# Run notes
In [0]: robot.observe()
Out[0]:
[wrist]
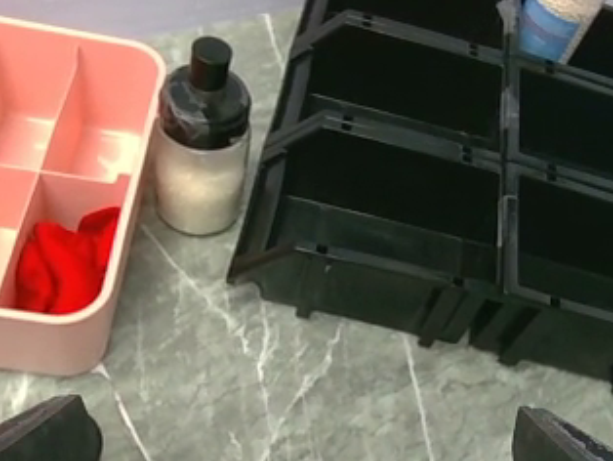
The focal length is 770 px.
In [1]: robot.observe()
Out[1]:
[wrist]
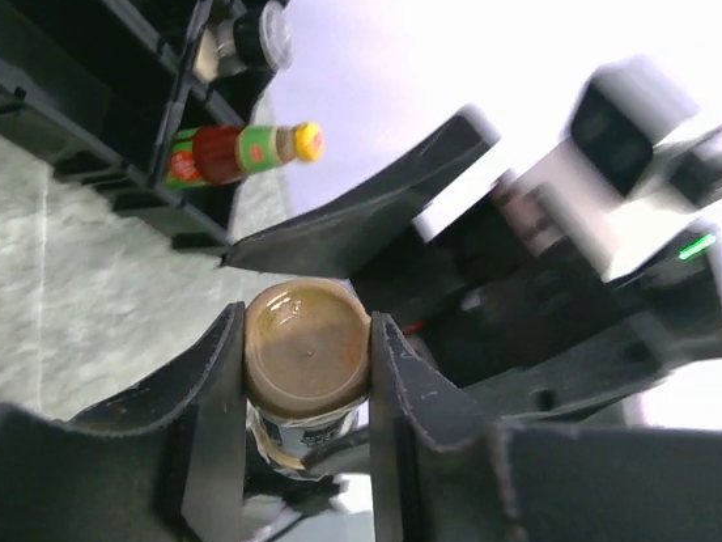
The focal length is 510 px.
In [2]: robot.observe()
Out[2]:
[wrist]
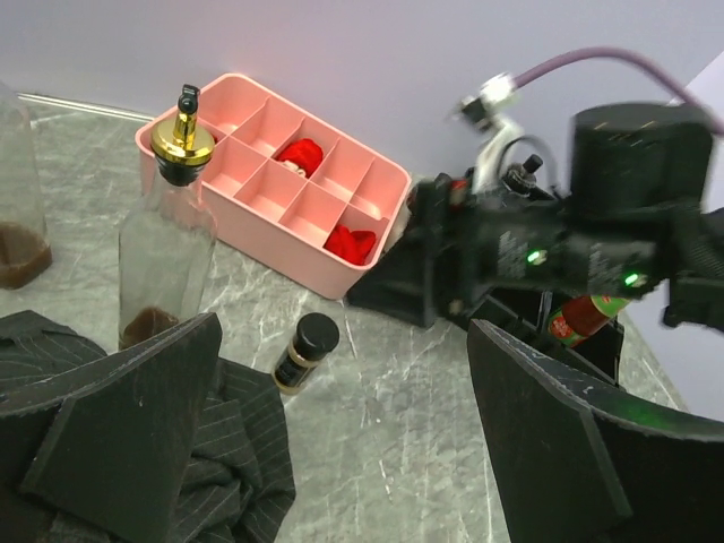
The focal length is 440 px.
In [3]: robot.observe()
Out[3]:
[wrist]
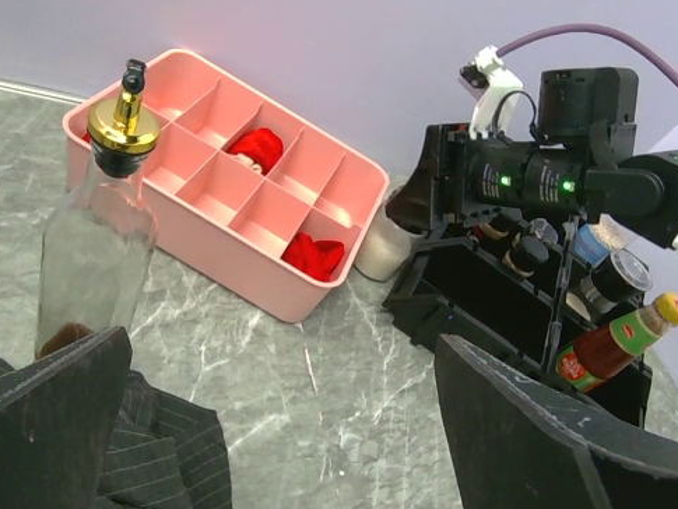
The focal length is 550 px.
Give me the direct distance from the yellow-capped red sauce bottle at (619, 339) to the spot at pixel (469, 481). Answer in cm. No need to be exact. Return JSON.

{"value_cm": 52}

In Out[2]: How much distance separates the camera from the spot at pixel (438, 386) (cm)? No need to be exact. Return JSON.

{"value_cm": 55}

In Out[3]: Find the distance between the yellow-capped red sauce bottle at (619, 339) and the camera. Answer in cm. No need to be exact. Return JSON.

{"value_cm": 57}

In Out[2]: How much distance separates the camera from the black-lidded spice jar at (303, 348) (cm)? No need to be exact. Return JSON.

{"value_cm": 40}

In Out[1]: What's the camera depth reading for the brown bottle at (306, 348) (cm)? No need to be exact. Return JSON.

{"value_cm": 13}

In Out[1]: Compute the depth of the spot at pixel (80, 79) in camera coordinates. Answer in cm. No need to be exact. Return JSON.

{"value_cm": 43}

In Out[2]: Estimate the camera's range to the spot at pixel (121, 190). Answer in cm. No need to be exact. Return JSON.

{"value_cm": 54}

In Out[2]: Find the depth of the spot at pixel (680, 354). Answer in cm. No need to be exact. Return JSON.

{"value_cm": 77}

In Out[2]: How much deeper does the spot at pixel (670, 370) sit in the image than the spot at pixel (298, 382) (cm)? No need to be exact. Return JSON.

{"value_cm": 33}

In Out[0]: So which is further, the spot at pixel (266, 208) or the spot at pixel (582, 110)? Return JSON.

{"value": "spot at pixel (582, 110)"}

